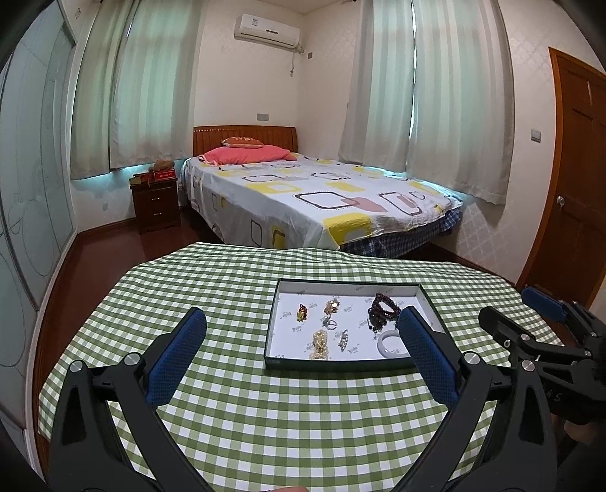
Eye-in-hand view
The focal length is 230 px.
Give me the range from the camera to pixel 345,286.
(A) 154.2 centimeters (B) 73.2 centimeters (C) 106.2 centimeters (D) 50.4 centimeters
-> (D)
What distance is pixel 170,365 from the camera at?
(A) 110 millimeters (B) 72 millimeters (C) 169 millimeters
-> (B)
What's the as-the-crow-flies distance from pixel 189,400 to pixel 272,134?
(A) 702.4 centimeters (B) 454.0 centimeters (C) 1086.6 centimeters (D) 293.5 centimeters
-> (D)
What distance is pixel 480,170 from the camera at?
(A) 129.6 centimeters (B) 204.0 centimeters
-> (A)
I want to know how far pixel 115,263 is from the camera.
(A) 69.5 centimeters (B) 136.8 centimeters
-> (B)
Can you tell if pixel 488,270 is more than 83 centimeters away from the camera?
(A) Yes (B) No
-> (A)
